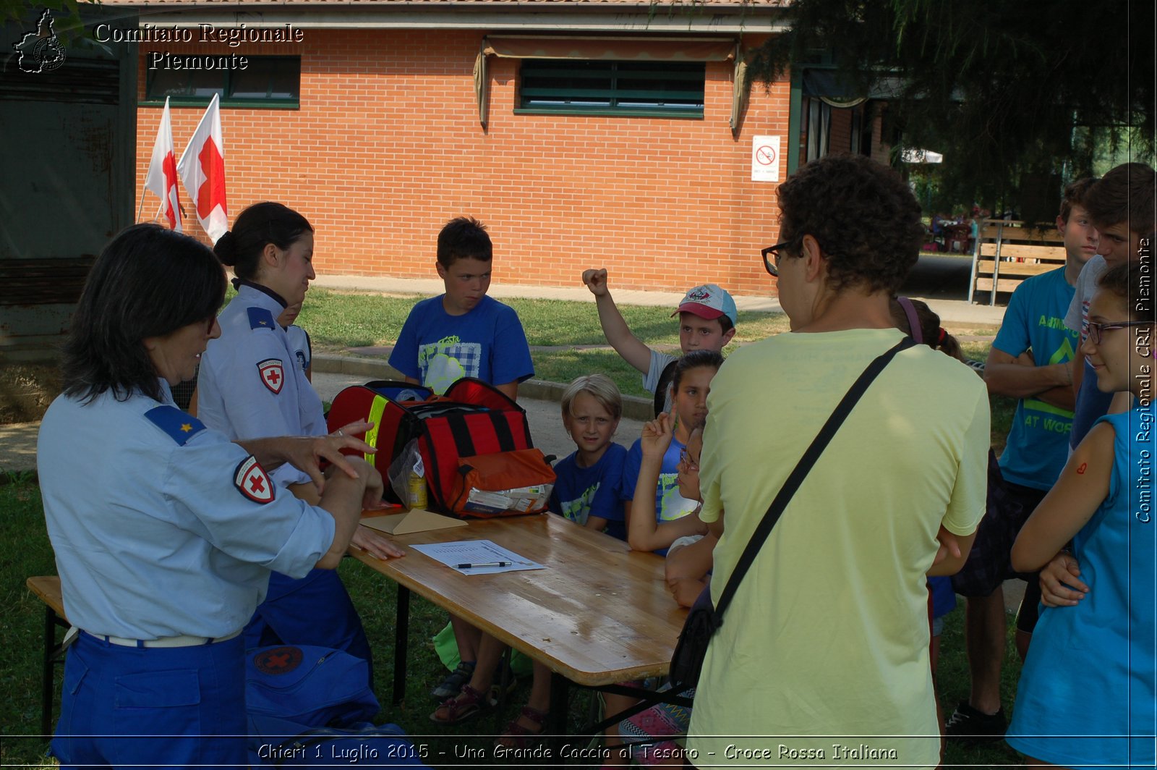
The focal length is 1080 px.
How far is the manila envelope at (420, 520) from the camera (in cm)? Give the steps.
Edge pixels: (360, 521), (467, 524)
True span ≈ 36.0 cm
Span in the image = √((467 − 360)² + (524 − 521)²) = 107 px
Depth = focal length × true span ÷ span in the image = 1080 × 36.0 ÷ 107 = 363.4 cm
